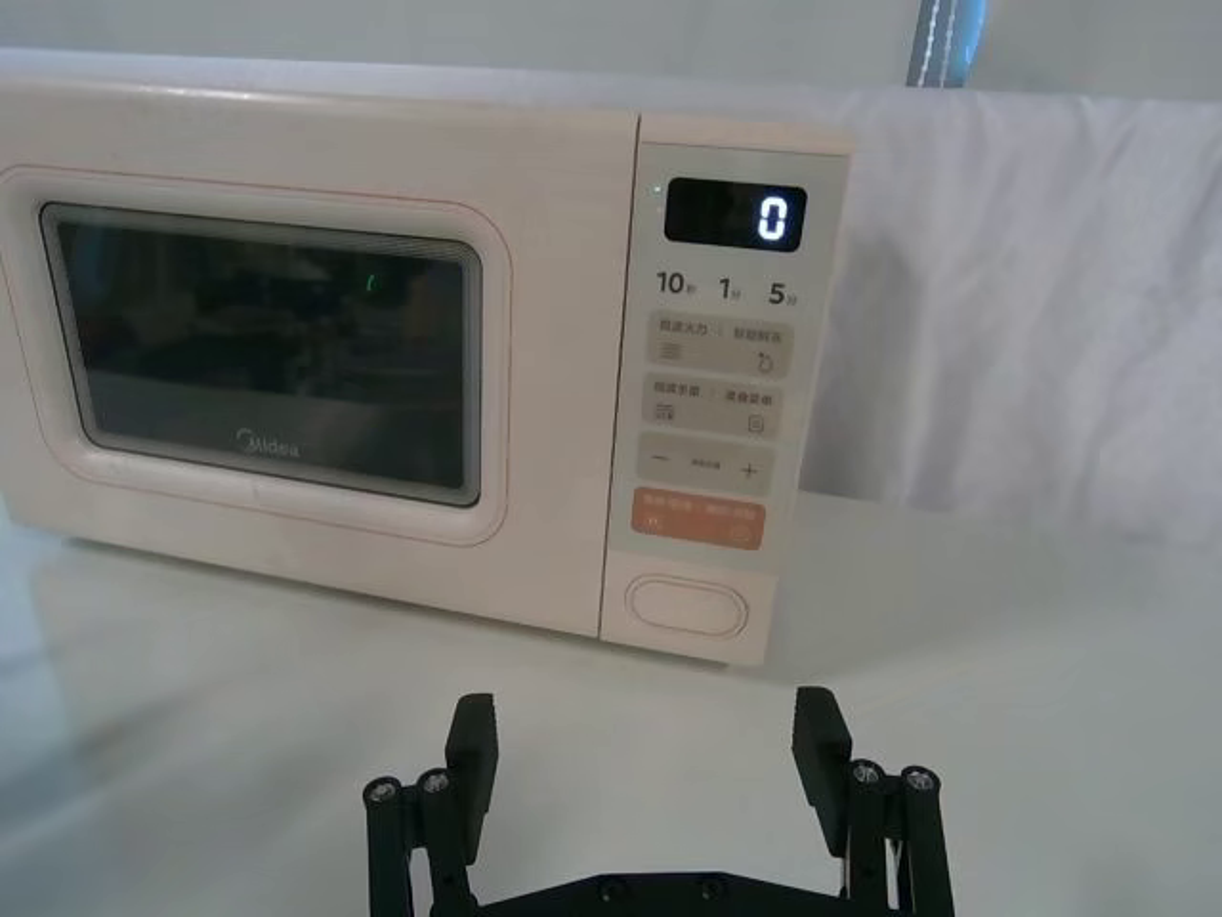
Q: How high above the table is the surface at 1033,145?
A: 26.3 centimetres
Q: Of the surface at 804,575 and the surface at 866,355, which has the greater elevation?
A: the surface at 866,355
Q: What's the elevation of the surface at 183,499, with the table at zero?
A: 5.0 centimetres
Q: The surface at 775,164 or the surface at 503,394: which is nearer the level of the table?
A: the surface at 503,394
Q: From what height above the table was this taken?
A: 24.3 centimetres
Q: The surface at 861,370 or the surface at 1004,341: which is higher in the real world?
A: the surface at 1004,341
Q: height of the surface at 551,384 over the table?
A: 14.1 centimetres
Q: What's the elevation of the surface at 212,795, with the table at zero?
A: 0.0 centimetres
